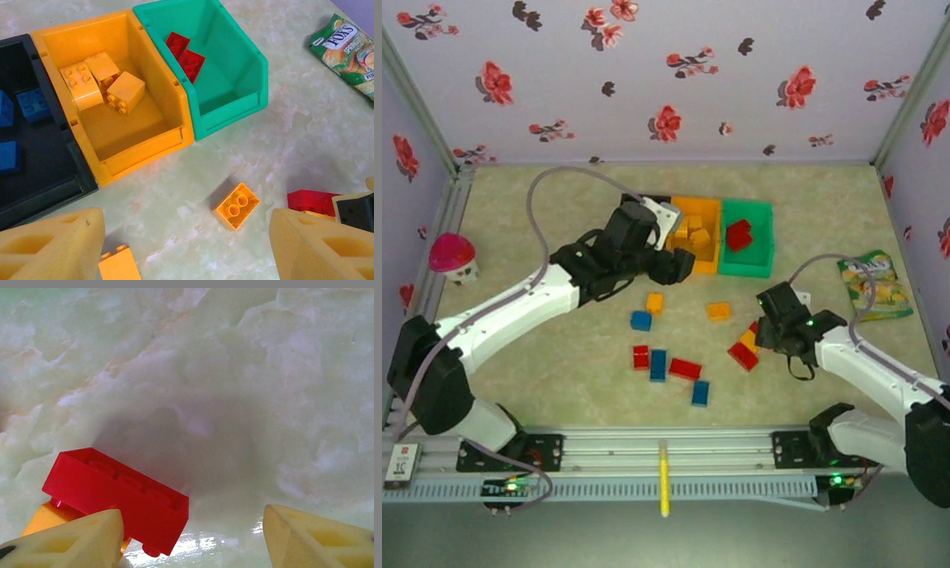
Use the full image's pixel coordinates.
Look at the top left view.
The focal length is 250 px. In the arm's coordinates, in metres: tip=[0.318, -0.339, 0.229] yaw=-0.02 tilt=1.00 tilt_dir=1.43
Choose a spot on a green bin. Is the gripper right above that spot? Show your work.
Green bin: pixel (235, 101)
Spot straight below the gripper: (152, 238)
Error right in the image: about 0.092 m
Error up in the image: about 0.163 m
Image right, in the arm's axes = (cos(yaw), sin(yaw)) = (cos(-0.02), sin(-0.02)) = (1.000, -0.020)
Image up, in the arm's axes = (-sin(yaw), cos(yaw)) = (0.020, 1.000)
Move = error right * image right + error up * image up = 0.092 * (1.000, -0.020) + 0.163 * (0.020, 1.000) = (0.095, 0.161) m
New position = tip + move = (0.318, -0.339) + (0.095, 0.161) = (0.413, -0.178) m
Length of the move = sqrt(0.095^2 + 0.161^2) = 0.187 m
Lined up (within 0.02 m)? 0.187 >= 0.02, so no
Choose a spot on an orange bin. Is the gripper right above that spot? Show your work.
Orange bin: pixel (139, 146)
Spot straight below the gripper: (152, 238)
Error right in the image: about -0.024 m
Error up in the image: about 0.090 m
Image right, in the arm's axes = (cos(yaw), sin(yaw)) = (cos(-0.02), sin(-0.02)) = (1.000, -0.020)
Image up, in the arm's axes = (-sin(yaw), cos(yaw)) = (0.020, 1.000)
Move = error right * image right + error up * image up = -0.024 * (1.000, -0.020) + 0.090 * (0.020, 1.000) = (-0.022, 0.090) m
New position = tip + move = (0.318, -0.339) + (-0.022, 0.090) = (0.296, -0.249) m
Length of the move = sqrt((-0.022)^2 + 0.090^2) = 0.093 m
Lined up (within 0.02 m)? 0.093 >= 0.02, so no
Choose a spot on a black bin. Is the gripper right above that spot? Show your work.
Black bin: pixel (37, 184)
Spot straight below the gripper: (152, 238)
Error right in the image: about -0.133 m
Error up in the image: about 0.051 m
Image right, in the arm's axes = (cos(yaw), sin(yaw)) = (cos(-0.02), sin(-0.02)) = (1.000, -0.020)
Image up, in the arm's axes = (-sin(yaw), cos(yaw)) = (0.020, 1.000)
Move = error right * image right + error up * image up = -0.133 * (1.000, -0.020) + 0.051 * (0.020, 1.000) = (-0.132, 0.054) m
New position = tip + move = (0.318, -0.339) + (-0.132, 0.054) = (0.186, -0.285) m
Length of the move = sqrt((-0.132)^2 + 0.054^2) = 0.143 m
Lined up (within 0.02 m)? 0.143 >= 0.02, so no
